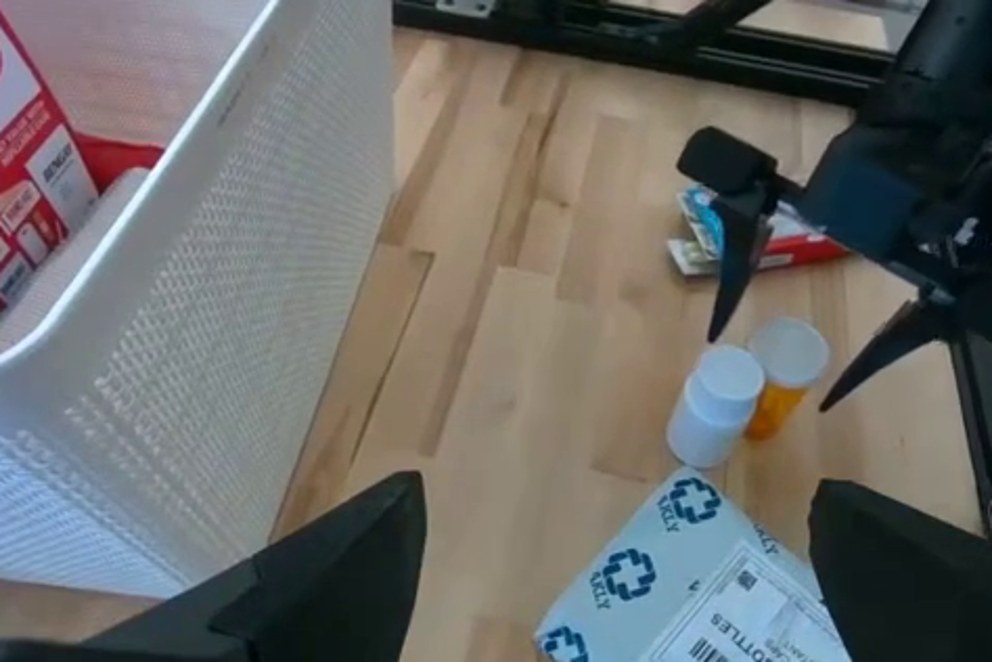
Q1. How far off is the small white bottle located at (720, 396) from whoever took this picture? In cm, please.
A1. 36.3 cm.

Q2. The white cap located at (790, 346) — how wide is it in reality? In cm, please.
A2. 4.3 cm.

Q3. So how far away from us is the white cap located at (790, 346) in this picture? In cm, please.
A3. 39.1 cm.

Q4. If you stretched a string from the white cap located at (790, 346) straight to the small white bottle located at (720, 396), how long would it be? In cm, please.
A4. 6.1 cm.

